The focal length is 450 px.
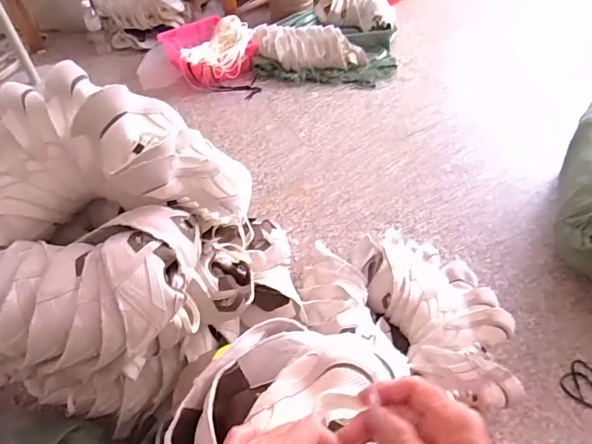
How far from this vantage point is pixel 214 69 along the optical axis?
5.375 feet

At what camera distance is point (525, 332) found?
982 mm

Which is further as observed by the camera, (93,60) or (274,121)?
(93,60)

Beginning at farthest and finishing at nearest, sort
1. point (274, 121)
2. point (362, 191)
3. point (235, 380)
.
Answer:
point (274, 121) → point (362, 191) → point (235, 380)

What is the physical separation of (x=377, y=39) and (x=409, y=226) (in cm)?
92.4

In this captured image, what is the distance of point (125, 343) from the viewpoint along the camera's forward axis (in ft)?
1.724

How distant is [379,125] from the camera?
148.9 centimetres

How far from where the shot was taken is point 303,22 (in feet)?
6.073

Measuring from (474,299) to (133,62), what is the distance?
1.708 meters

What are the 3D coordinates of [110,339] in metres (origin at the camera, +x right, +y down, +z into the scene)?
(-0.214, 0.136, 0.516)

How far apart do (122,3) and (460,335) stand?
1.747 m

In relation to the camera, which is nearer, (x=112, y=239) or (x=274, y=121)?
(x=112, y=239)

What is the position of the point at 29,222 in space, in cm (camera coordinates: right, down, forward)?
(-35.5, 0.1, 59.4)

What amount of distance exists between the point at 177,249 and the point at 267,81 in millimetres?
1281

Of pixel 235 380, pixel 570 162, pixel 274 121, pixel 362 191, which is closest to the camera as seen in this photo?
pixel 235 380

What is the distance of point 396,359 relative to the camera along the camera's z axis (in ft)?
2.790

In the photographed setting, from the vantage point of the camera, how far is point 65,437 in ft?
2.193

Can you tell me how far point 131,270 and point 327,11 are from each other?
1.749 meters

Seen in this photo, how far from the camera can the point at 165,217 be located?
1.879ft

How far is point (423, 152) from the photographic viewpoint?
1381mm

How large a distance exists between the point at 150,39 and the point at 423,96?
3.778 feet

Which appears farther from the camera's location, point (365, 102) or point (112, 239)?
point (365, 102)

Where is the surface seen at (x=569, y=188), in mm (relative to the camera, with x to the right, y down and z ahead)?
(637, -79, 1042)
